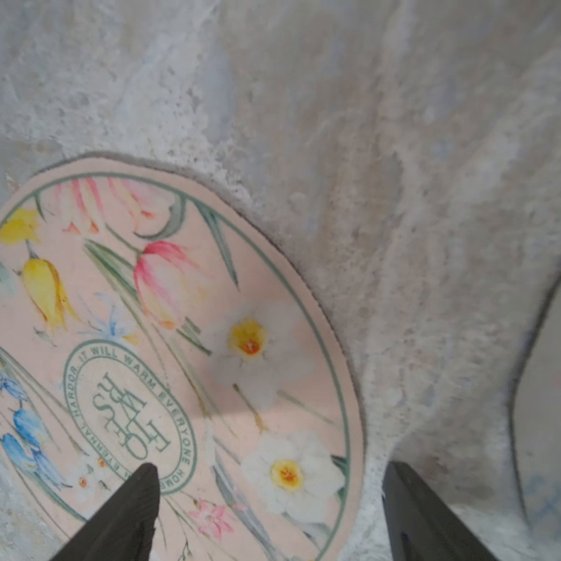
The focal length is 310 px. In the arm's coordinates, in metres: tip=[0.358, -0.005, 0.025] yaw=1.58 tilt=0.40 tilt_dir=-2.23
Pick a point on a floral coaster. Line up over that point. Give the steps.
Floral coaster: at (154, 347)
Where the gripper would land: (286, 444)
Error right in the picture ≈ -0.050 m
Error up in the picture ≈ 0.026 m
Picture right, in the arm's axes = (cos(yaw), sin(yaw)) = (cos(1.58), sin(1.58)) = (-0.009, 1.000)
Picture up, in the arm's axes = (-sin(yaw), cos(yaw)) = (-1.000, -0.009)
Move = error right · picture right + error up · picture up = -0.050 · (-0.009, 1.000) + 0.026 · (-1.000, -0.009) = (-0.026, -0.050) m
Target = tip + move = (0.358, -0.005) + (-0.026, -0.050) = (0.332, -0.055) m
Distance to move = √((-0.026)² + (-0.050)²) = 0.056 m
Lined up to begin with (within 0.02 m)? 0.056 ≥ 0.02, so no
